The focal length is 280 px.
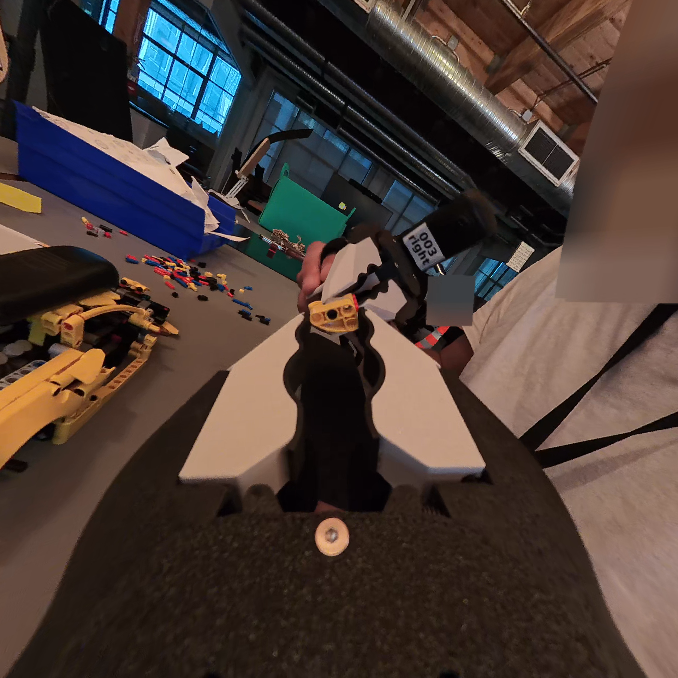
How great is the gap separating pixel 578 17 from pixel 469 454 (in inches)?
142.98

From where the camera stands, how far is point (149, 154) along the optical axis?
0.606 meters

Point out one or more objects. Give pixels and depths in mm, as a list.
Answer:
- partly built yellow car (66, 367): 168 mm
- small yellow Lego sub-assembly (333, 316): 137 mm
- blue bin (110, 183): 457 mm

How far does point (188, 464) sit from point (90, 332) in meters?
0.256

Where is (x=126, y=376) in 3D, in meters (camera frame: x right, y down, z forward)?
(-0.174, 0.031, 0.233)

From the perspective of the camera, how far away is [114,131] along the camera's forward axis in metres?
1.198

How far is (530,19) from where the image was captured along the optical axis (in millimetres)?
2628

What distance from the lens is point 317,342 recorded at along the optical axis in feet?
1.611

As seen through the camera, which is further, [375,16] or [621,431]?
[375,16]

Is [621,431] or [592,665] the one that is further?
[621,431]

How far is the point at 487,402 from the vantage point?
316 mm

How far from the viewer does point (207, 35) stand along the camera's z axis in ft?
15.753

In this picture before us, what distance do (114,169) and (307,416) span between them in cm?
49.5

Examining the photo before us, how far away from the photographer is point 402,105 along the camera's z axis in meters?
4.406

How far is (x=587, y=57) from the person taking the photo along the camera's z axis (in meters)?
2.598

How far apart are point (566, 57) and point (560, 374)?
412.1 centimetres

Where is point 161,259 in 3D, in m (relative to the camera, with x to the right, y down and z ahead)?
(-0.287, -0.129, 0.461)

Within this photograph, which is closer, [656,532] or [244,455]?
[244,455]
